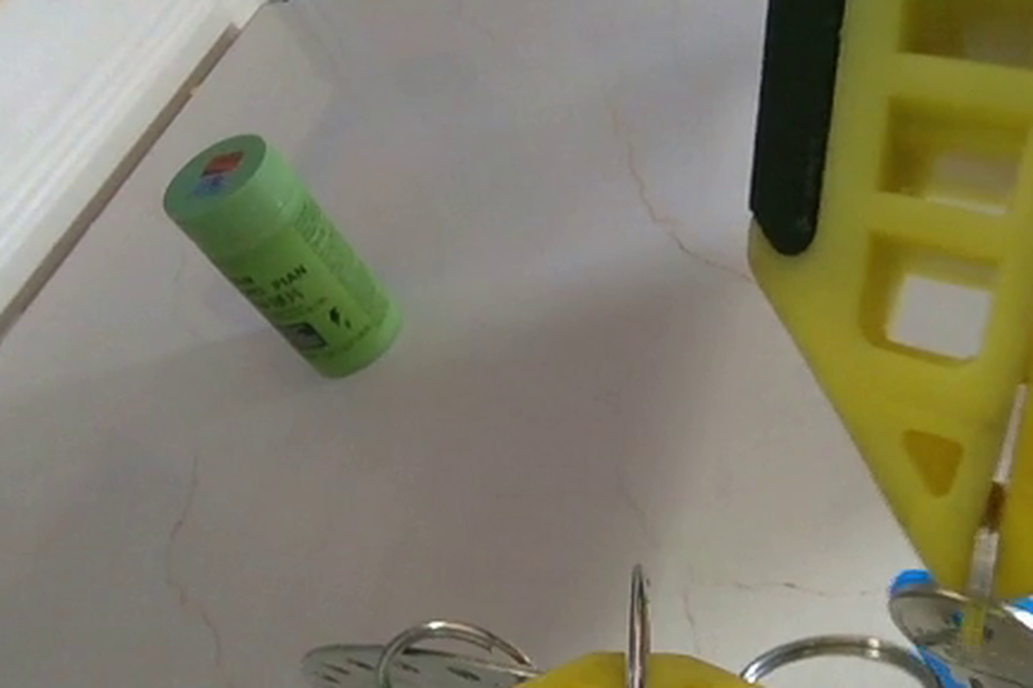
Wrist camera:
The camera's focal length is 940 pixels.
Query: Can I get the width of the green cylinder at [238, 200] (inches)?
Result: ~1.8 inches.
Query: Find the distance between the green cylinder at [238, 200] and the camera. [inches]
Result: ~14.3 inches.
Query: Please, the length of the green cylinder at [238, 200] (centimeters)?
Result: ~11.5 centimeters.
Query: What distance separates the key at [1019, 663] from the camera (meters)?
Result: ~0.094 meters.
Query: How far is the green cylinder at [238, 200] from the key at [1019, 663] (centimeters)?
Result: ~34.2 centimeters.
